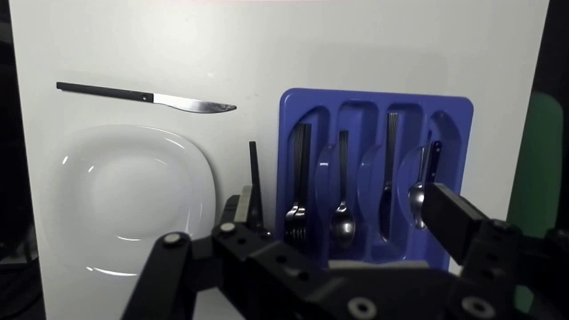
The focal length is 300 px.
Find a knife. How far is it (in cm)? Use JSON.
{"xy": [188, 105], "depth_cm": 41.1}
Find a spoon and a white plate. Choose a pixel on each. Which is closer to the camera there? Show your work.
Spoon: pixel (342, 223), depth ~ 46.5 cm
White plate: pixel (129, 192), depth ~ 41.8 cm
Compare the depths: 41.8 < 46.5
Closer to the camera: white plate
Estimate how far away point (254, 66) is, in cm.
41.6
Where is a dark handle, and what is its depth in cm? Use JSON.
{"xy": [437, 145], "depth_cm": 46.7}
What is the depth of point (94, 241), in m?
0.42
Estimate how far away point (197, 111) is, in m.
0.41
